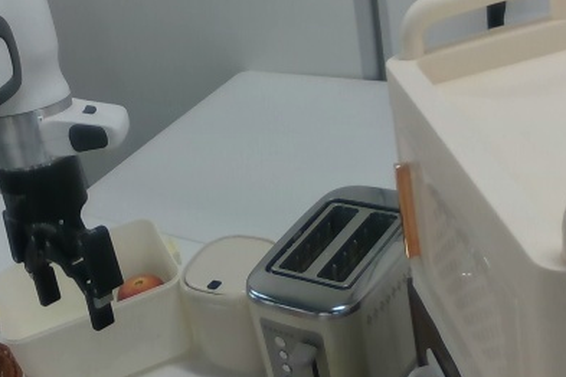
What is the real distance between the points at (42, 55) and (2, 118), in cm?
6.2
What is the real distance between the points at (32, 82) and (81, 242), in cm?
14.2
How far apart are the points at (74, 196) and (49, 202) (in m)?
0.024
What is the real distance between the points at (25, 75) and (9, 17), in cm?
4.8
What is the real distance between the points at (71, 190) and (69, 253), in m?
0.059
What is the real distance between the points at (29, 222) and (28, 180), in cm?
4.0
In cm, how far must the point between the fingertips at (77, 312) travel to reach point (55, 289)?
4.5
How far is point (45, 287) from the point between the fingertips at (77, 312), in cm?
4.7
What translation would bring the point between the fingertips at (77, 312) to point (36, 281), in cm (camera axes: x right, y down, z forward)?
-4.2, -3.0, 1.2
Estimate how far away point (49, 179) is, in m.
0.760
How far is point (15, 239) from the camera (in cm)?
86.0
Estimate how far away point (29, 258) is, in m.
0.842
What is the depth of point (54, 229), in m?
0.793
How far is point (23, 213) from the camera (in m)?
0.772
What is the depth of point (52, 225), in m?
0.791
